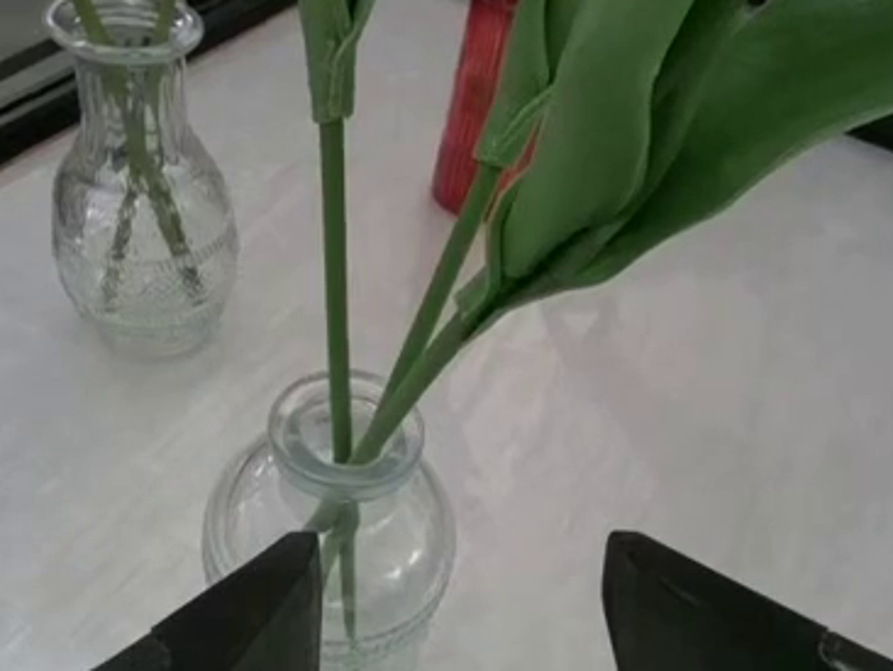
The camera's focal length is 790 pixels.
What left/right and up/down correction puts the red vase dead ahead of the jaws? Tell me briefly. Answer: 3.0cm to the right and 8.6cm up.
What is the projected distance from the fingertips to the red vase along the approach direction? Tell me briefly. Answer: 34.0cm from the fingertips.
